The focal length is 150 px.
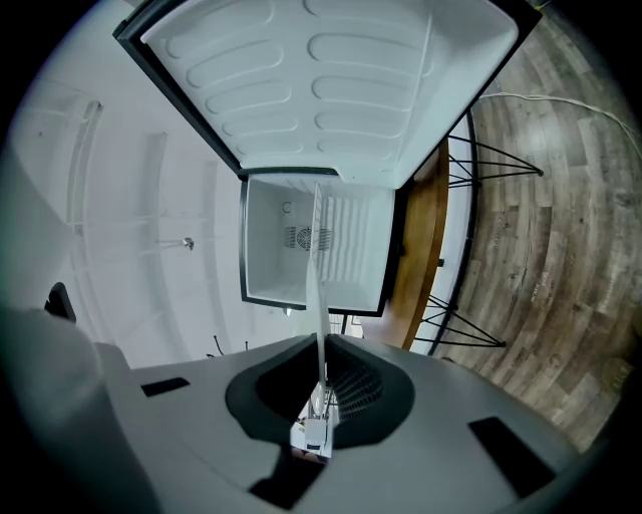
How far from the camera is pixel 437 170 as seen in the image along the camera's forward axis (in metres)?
0.290

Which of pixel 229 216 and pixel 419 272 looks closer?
pixel 419 272

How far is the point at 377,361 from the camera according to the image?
0.209ft

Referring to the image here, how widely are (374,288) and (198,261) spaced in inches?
100.54

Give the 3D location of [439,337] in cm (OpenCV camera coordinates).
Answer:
(112.0, 77.2, 114.1)

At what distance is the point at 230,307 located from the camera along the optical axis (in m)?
2.279

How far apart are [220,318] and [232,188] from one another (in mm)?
2134

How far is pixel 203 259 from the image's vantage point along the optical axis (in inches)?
78.88

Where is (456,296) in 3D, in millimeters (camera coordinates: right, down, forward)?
(1189, 347, 1066)

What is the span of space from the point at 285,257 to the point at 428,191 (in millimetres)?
623

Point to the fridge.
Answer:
(310,241)

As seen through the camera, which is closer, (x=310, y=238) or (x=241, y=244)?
(x=241, y=244)

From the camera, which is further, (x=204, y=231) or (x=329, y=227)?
(x=204, y=231)

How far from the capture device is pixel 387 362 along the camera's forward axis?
0.200 feet

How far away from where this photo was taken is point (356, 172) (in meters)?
0.361

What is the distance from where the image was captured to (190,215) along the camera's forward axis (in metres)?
1.869

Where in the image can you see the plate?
(316, 292)

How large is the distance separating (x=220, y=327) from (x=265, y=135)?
2.865 meters

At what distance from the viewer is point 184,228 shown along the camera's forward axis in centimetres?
182.8
